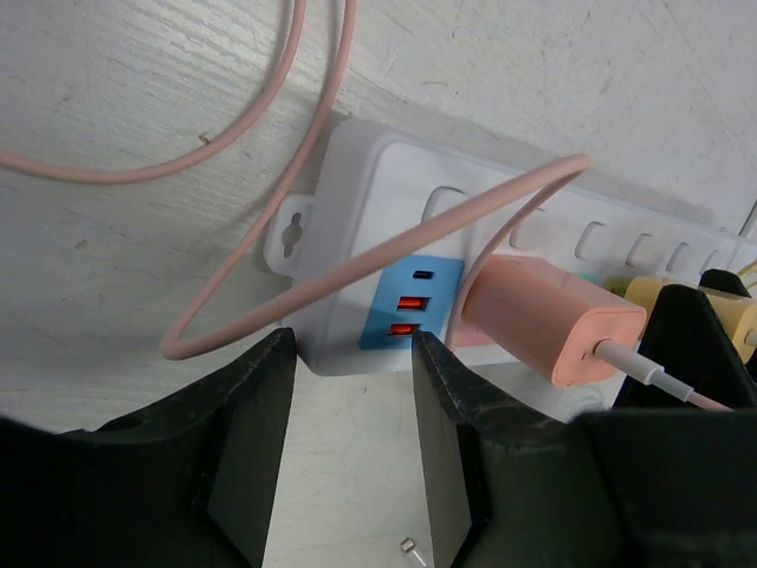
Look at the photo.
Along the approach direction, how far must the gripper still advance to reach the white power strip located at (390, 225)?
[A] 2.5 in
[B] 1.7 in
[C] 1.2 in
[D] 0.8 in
[D] 0.8 in
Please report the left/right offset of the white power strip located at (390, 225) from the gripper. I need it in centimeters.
right: 1.1 cm
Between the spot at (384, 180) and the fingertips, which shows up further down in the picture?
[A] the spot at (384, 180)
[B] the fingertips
[B] the fingertips
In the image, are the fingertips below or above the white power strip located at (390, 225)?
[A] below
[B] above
[A] below
